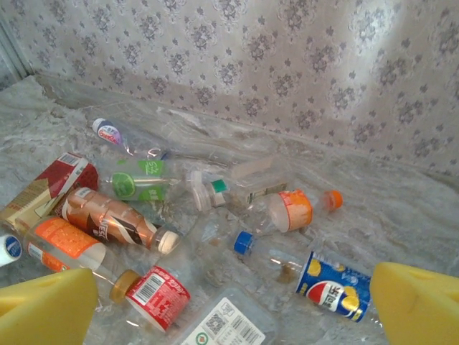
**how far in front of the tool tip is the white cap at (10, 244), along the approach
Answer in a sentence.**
For the fingertips to be even with the white cap at (10, 244), the arm must advance 17.3 cm.

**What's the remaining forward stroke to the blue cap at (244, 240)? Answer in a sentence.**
Only counting the approach direction, the blue cap at (244, 240) is forward of the fingertip plane by 23.2 cm.

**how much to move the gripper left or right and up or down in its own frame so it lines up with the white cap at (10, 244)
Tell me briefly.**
It's 24.2 cm left and 12.9 cm down.

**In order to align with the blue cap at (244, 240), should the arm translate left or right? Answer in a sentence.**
The side of the gripper that the blue cap at (244, 240) is on is the right.

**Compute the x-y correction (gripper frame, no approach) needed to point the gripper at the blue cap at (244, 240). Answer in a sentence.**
It's 1.9 cm right and 17.0 cm down in the gripper's frame.

